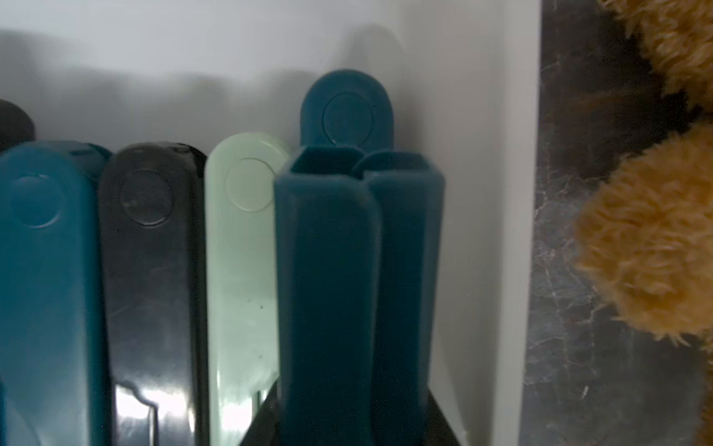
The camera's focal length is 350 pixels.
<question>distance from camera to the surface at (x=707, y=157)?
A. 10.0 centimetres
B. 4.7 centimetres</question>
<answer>A.</answer>
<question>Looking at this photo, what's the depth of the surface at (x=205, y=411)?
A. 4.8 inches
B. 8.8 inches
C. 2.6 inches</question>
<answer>A.</answer>
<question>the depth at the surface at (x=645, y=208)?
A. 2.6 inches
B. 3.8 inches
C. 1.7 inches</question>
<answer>B.</answer>
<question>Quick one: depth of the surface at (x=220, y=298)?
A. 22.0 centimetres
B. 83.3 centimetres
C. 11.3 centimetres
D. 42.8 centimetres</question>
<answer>C.</answer>
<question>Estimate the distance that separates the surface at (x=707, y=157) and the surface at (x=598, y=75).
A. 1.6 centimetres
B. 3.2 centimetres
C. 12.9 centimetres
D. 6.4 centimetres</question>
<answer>D.</answer>
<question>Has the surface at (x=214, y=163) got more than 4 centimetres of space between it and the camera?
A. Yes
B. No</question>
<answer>A.</answer>
